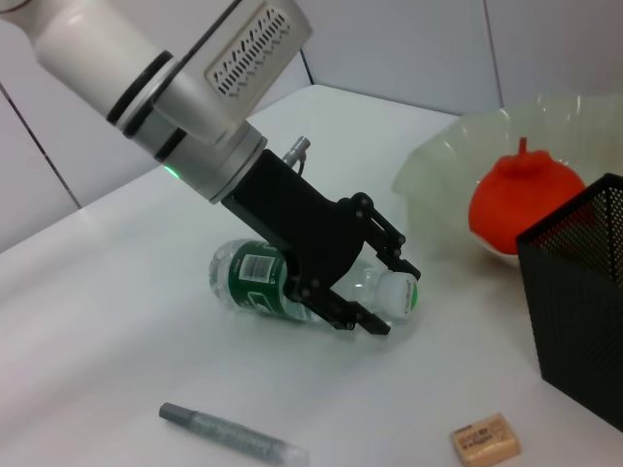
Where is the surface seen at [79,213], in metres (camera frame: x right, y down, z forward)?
(-0.317, -0.028, 0.825)

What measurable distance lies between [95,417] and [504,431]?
31.1 centimetres

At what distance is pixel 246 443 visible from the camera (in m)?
0.391

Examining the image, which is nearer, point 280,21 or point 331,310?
point 280,21

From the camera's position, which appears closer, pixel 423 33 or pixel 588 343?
pixel 588 343

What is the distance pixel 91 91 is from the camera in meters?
0.308

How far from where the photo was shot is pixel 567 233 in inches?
12.87

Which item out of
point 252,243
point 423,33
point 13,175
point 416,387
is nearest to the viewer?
point 416,387

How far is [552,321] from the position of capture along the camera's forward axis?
0.321 m

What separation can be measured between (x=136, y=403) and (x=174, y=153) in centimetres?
23.2

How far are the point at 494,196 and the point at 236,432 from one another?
24.8cm

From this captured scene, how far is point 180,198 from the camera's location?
758mm

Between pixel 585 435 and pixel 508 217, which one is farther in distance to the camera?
pixel 508 217

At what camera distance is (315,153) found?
740 millimetres

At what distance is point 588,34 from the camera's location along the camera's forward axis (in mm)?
491

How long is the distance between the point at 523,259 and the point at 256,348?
0.784 feet

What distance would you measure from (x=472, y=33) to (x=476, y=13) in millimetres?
23

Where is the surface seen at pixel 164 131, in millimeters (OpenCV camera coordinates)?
(-79, -55, 321)

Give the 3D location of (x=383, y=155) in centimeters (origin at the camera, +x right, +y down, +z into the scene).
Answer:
(8.2, -8.9, 67.8)

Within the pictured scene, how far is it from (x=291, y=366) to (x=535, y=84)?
1.156ft

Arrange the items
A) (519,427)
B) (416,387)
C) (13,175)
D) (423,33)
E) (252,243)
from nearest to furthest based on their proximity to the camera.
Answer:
(519,427), (416,387), (252,243), (423,33), (13,175)

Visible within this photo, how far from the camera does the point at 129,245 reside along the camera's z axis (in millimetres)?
698

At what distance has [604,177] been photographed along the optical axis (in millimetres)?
324
